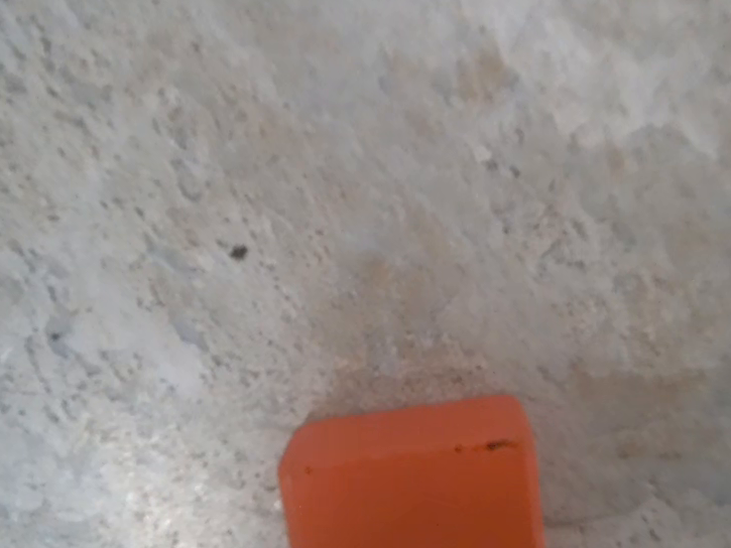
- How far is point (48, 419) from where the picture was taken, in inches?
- approximately 3.8 in
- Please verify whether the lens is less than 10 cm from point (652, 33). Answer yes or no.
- yes
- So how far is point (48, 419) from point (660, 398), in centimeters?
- approximately 8.3 cm
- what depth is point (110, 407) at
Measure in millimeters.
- approximately 94 mm
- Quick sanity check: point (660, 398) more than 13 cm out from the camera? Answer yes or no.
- no
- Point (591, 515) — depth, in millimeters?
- approximately 91 mm
